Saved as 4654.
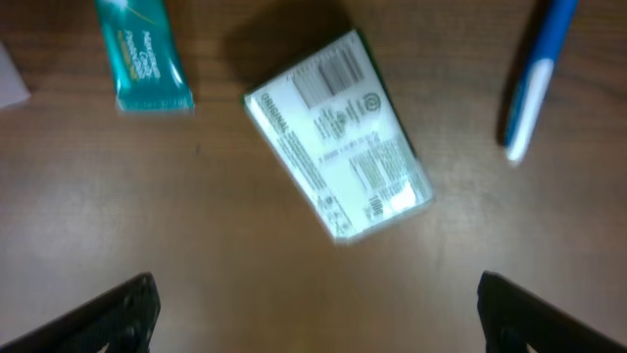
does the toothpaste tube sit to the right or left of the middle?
Left.
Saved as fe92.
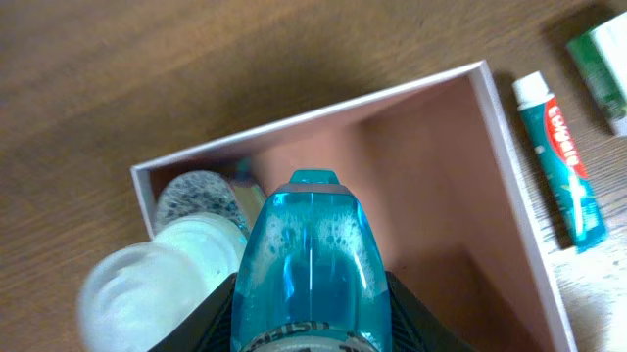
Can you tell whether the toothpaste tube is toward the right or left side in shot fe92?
Right.
